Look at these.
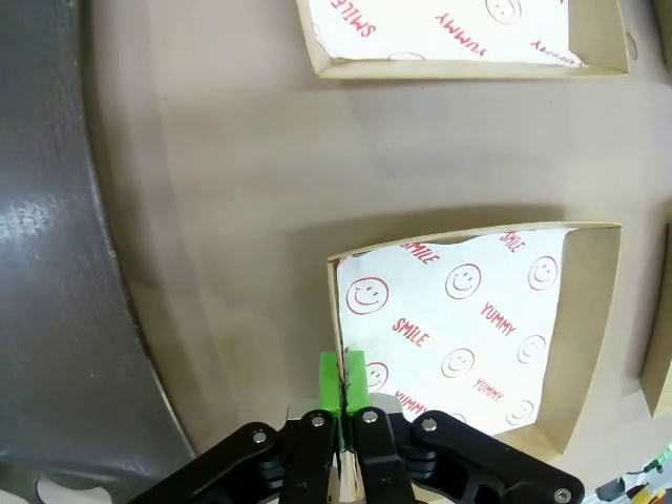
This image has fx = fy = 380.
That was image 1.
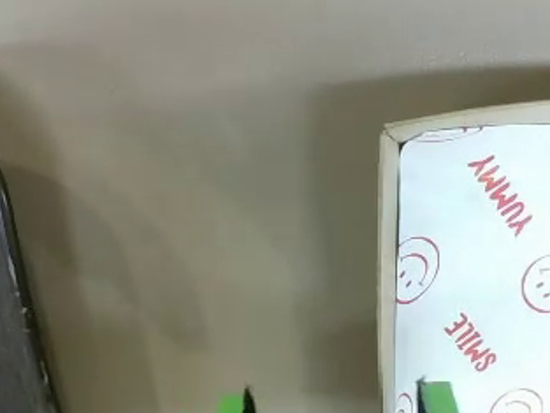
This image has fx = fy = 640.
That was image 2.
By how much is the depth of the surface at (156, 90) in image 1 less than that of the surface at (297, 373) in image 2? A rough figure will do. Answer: 40 mm
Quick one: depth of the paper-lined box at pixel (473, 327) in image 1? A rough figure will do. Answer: approximately 172 mm
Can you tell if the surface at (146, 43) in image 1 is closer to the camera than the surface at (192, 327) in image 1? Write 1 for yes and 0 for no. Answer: 1
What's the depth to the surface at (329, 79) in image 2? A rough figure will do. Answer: approximately 153 mm
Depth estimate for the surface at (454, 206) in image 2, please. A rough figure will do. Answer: approximately 158 mm
